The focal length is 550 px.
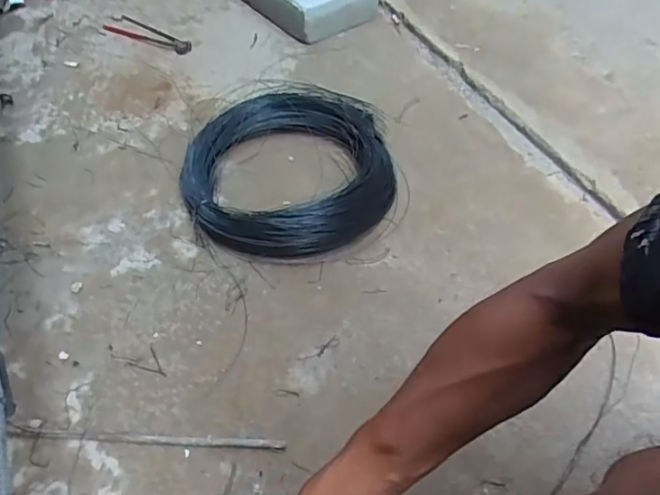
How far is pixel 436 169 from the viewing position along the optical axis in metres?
0.839

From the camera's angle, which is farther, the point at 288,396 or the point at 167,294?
the point at 167,294

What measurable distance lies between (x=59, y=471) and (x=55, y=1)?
101.7 centimetres

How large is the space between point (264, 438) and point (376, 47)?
0.788m

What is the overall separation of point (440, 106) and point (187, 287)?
51.9 centimetres

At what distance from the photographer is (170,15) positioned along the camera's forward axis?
1114 millimetres

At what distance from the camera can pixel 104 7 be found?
1.156 metres

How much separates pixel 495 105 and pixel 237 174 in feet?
1.531

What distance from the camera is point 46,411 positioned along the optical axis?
582mm

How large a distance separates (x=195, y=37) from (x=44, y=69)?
290 millimetres

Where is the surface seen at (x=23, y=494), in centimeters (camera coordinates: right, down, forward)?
(-30.4, 24.5, 53.1)

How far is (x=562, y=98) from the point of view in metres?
0.960

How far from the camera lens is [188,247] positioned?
736 millimetres

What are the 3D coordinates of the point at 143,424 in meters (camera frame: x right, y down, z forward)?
(-0.200, 0.190, 0.582)

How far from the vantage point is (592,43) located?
3.416 feet

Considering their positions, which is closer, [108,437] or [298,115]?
[108,437]

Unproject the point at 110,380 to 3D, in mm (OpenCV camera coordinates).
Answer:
(-247, 150, 609)

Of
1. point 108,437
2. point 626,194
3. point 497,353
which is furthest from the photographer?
point 626,194

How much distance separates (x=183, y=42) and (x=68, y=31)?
244 mm

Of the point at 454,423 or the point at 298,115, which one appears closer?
the point at 454,423

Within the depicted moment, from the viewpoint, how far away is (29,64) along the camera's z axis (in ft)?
3.289

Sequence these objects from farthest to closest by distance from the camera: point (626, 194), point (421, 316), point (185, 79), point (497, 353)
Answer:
point (185, 79)
point (626, 194)
point (421, 316)
point (497, 353)

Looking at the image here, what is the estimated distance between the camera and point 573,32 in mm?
1072
